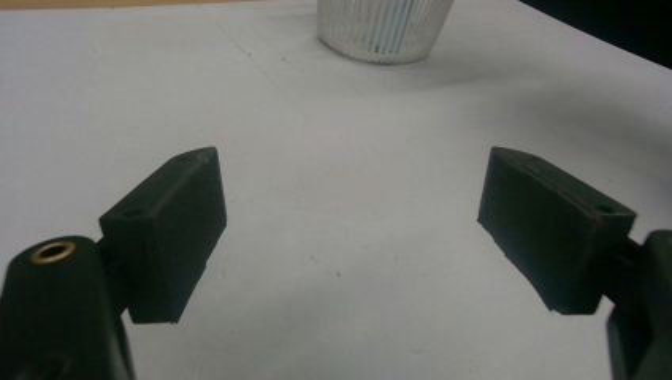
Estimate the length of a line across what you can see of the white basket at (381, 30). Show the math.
Real size ≈ 11.6 cm
Edge pixels: (319, 31), (438, 31)
Size in pixels = 438 - 319 = 119 px
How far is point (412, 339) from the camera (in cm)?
15.0
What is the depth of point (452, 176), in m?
0.233
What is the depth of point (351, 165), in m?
0.223
